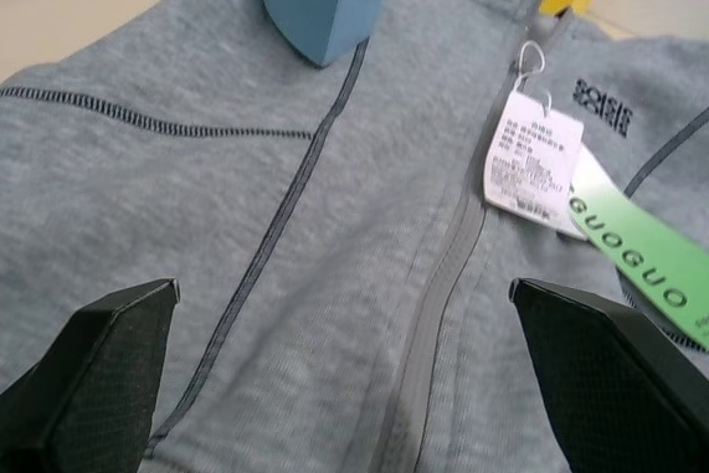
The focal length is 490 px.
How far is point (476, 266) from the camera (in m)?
0.17
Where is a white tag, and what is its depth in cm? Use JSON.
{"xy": [533, 153], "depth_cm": 23.4}
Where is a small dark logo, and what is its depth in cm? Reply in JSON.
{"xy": [596, 101], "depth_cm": 28.2}
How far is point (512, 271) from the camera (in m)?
0.18
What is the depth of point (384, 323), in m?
0.14
